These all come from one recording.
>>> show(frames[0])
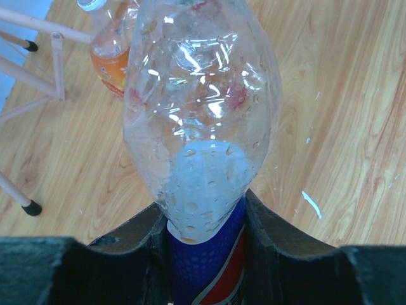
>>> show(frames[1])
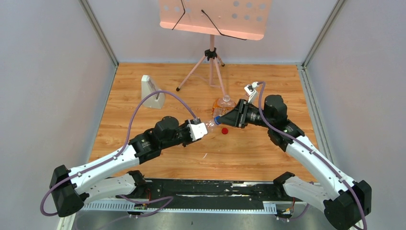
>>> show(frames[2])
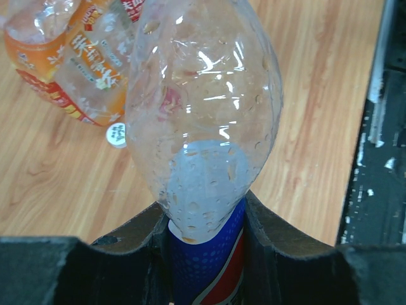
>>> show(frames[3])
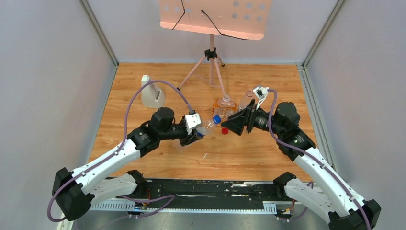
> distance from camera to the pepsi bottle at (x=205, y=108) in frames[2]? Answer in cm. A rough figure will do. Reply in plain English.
The distance from the camera to the pepsi bottle at (x=205, y=108) in frames[2] is 7 centimetres.
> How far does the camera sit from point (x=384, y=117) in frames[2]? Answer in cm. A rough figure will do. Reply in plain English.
Seen from the camera, point (x=384, y=117) in frames[2] lies at a depth of 33 centimetres.
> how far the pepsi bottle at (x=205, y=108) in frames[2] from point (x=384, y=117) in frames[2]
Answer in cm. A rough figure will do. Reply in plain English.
The estimated distance from point (x=384, y=117) in frames[2] to the pepsi bottle at (x=205, y=108) in frames[2] is 35 centimetres.
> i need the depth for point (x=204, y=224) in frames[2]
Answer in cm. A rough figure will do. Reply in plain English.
The estimated depth of point (x=204, y=224) in frames[2] from the camera is 8 centimetres.
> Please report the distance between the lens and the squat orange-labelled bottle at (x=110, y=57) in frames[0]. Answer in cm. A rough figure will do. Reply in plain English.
The squat orange-labelled bottle at (x=110, y=57) in frames[0] lies at roughly 26 centimetres from the camera.
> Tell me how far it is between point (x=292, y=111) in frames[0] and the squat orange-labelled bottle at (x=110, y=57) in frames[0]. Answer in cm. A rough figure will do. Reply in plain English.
The direct distance between point (x=292, y=111) in frames[0] and the squat orange-labelled bottle at (x=110, y=57) in frames[0] works out to 21 centimetres.
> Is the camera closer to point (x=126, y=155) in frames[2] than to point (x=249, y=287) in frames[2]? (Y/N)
N
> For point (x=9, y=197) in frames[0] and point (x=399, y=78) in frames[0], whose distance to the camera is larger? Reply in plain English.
Of the two, point (x=9, y=197) in frames[0] and point (x=399, y=78) in frames[0], the farther is point (x=9, y=197) in frames[0].
